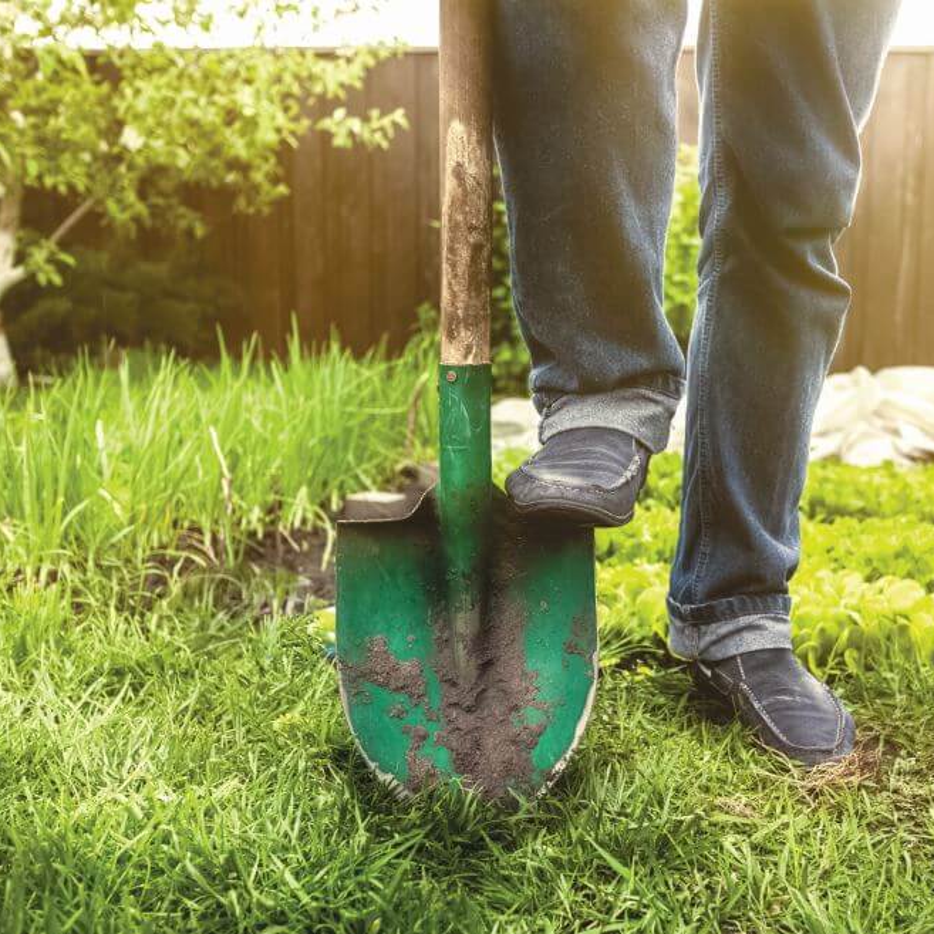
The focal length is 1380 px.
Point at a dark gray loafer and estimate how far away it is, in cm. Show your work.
Position in the image: (781, 704)
Endpoints: (697, 661), (852, 748)
Size in pixels = √((852 - 697)² + (748 - 661)²) = 178 px
Physical size ≈ 18.6 cm
Depth = focal length · physical size / size in pixels = 1380 · 18.6 / 178 = 144.2 cm
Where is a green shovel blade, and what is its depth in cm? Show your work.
Position in the image: (465, 641)
Endpoints: (444, 387), (485, 796)
Size in pixels = √((485 - 444)² + (796 - 387)²) = 411 px
Physical size ≈ 37.1 cm
Depth = focal length · physical size / size in pixels = 1380 · 37.1 / 411 = 124.6 cm
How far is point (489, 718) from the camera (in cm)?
124.3
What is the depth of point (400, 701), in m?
1.236
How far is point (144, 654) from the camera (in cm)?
151.9
